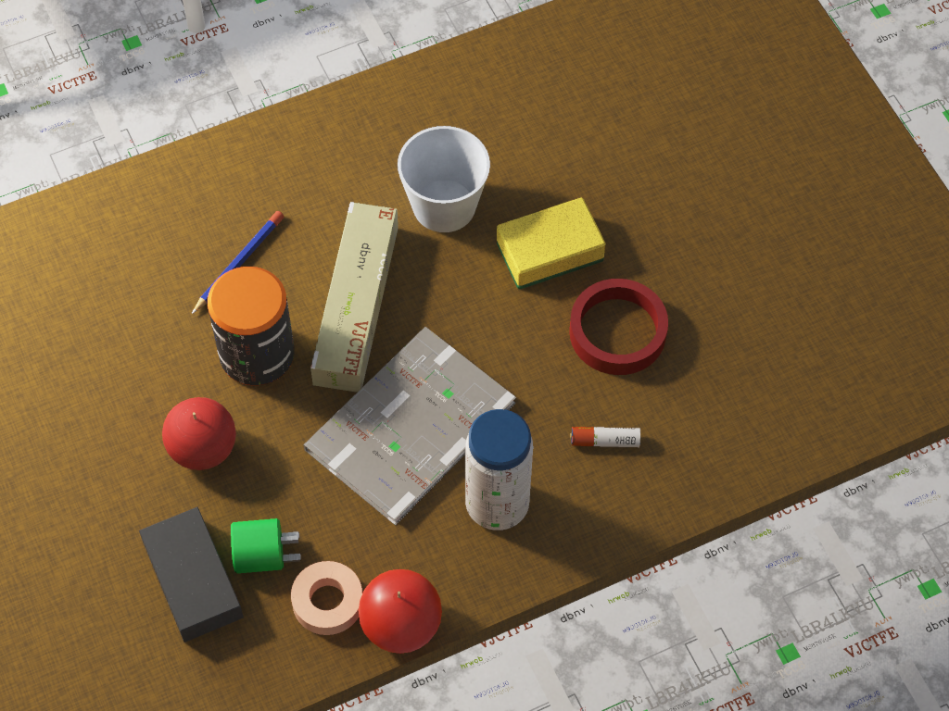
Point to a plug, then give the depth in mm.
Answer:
(260, 545), 1875 mm

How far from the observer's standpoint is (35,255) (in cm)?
206.6

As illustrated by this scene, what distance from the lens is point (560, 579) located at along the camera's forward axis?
190.2 centimetres

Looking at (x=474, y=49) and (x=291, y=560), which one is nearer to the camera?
(x=291, y=560)

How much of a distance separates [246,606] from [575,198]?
1.791ft

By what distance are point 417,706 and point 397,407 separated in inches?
34.63

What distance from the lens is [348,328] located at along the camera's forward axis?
1.985m

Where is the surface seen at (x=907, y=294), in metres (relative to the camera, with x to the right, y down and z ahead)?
(0.433, -0.061, 2.049)

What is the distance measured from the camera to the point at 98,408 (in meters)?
1.983

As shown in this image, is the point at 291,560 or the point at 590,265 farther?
the point at 590,265

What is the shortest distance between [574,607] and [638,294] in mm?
887

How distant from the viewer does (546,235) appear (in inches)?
80.32

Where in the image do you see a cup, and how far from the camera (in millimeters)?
(443, 176), 2102 millimeters

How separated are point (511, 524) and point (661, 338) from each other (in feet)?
0.798

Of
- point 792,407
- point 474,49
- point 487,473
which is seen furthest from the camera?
point 474,49

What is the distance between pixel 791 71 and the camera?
2.178 metres

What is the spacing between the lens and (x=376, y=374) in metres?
1.989

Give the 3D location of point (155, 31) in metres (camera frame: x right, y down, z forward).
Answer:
(-0.510, -0.517, 3.275)

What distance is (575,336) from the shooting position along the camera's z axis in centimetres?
199.7
